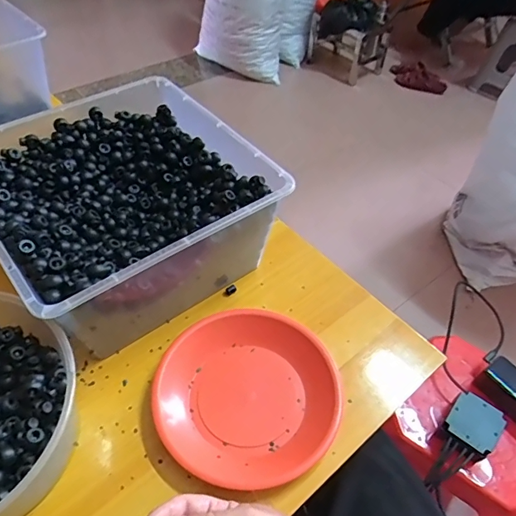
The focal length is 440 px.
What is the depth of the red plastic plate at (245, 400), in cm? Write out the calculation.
Edge pixels: (150, 400), (342, 400)
Real size ≈ 21.3 cm
Size in the image = 342 - 150 = 192 px
Depth = focal length * real size / size in the image = 440 * 21.3 / 192 = 48.8 cm
